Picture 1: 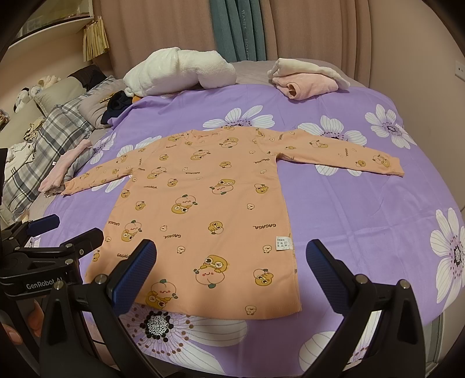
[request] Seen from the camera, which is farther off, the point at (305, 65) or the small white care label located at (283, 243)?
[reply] point at (305, 65)
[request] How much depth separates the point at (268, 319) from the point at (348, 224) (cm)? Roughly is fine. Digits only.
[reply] 7
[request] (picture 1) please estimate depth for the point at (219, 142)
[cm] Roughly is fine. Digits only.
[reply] 45
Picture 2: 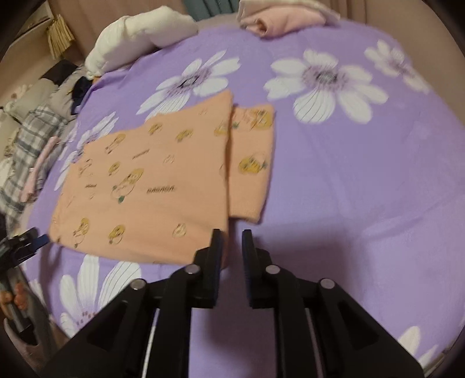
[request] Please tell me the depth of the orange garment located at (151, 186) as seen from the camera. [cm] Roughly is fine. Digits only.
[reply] 18
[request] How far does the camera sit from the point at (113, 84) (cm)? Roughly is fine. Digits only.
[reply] 46
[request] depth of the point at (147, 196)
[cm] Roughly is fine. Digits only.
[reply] 17
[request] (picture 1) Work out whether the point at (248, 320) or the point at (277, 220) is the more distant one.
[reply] point at (277, 220)
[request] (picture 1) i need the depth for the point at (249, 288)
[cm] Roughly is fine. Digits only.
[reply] 20
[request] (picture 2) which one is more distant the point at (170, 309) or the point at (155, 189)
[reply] point at (155, 189)
